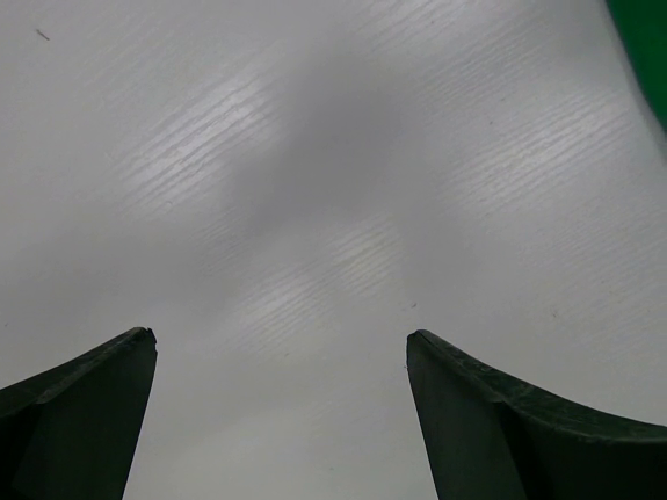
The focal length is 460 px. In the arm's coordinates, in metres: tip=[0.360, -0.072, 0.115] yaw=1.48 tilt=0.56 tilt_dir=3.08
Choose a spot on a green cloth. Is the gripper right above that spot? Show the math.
Green cloth: pixel (639, 20)
Going straight down, the gripper lands at: (291, 254)
Error right in the image: about 0.159 m
Error up in the image: about 0.109 m
Image right, in the arm's axes = (cos(yaw), sin(yaw)) = (cos(1.48), sin(1.48)) = (0.091, 0.996)
Image up, in the arm's axes = (-sin(yaw), cos(yaw)) = (-0.996, 0.091)
Move = error right * image right + error up * image up = 0.159 * (0.091, 0.996) + 0.109 * (-0.996, 0.091) = (-0.094, 0.168) m
Goal = tip + move = (0.360, -0.072) + (-0.094, 0.168) = (0.266, 0.096) m
Distance to move = sqrt((-0.094)^2 + 0.168^2) = 0.193 m
Lined up (within 0.02 m)? 0.193 >= 0.02, so no
